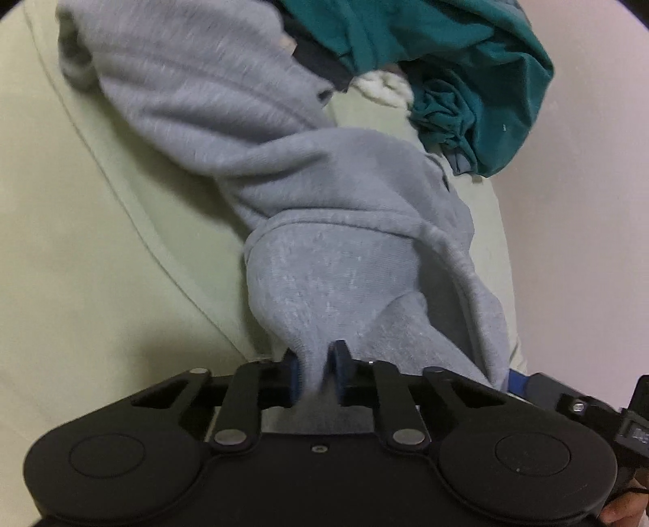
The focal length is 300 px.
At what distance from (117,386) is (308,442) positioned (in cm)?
15.4

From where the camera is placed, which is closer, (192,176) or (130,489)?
(130,489)

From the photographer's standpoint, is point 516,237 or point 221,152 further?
point 516,237

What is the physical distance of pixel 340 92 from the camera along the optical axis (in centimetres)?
32.1

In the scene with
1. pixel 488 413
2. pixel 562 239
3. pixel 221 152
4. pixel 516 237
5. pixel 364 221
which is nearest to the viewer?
pixel 488 413

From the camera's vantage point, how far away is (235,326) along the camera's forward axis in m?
0.206

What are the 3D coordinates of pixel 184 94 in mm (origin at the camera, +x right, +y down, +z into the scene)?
(-74, -103, 130)

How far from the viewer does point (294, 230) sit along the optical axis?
167 mm

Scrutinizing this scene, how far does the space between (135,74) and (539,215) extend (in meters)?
0.808

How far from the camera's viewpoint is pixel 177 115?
0.133m

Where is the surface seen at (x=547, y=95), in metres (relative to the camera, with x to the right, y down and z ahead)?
(0.616, -0.508, 0.520)

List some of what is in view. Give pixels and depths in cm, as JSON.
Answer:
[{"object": "grey sweatpants", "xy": [336, 226], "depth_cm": 17.3}]

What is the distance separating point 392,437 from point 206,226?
190 millimetres

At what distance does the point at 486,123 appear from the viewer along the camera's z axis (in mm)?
420

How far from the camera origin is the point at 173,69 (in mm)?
121

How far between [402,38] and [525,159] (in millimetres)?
519

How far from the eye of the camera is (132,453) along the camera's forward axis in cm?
4.8

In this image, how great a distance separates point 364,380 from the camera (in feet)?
0.331
